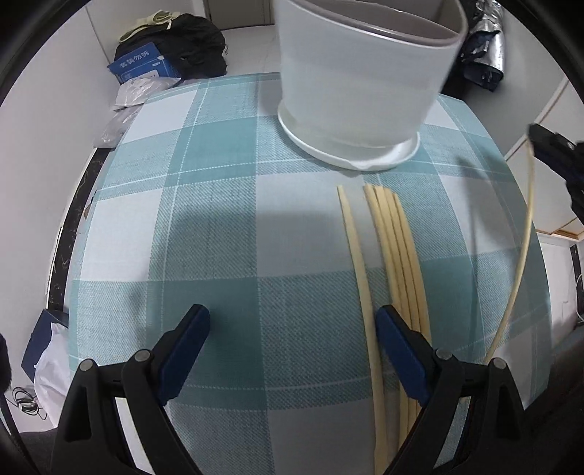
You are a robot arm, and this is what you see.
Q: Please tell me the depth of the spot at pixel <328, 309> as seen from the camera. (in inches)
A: ~4.8 in
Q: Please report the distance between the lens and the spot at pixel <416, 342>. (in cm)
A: ~7.6 cm
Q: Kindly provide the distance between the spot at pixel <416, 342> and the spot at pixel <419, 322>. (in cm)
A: ~4.6 cm
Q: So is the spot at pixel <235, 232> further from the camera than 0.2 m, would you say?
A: no
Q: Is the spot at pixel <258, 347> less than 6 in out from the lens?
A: yes
